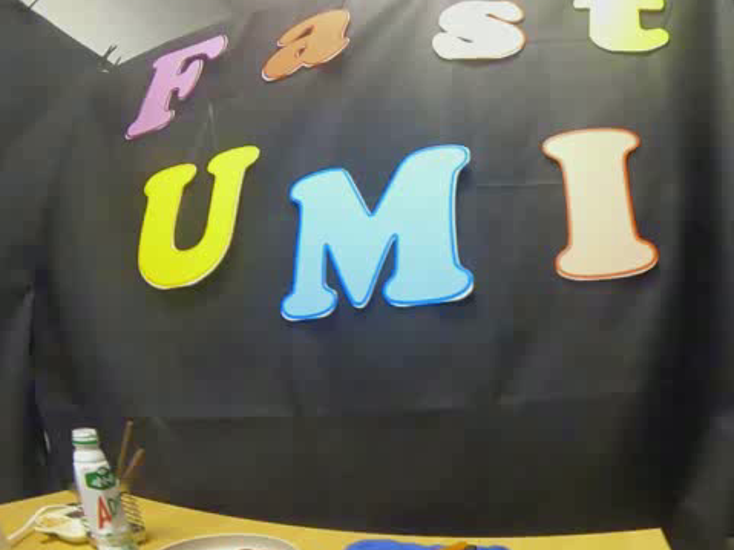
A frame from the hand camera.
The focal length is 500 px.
0.92 m: is point (501, 469) farther than that from the camera? Yes or no?
no
Looking at this photo, what's the depth of point (655, 132)? Report lengths in m.
0.720
How much farther from the camera is point (572, 29) than point (705, 55)? Report lengths in m.
0.137
Pick the nearer of point (270, 85) and point (607, 63).
point (607, 63)
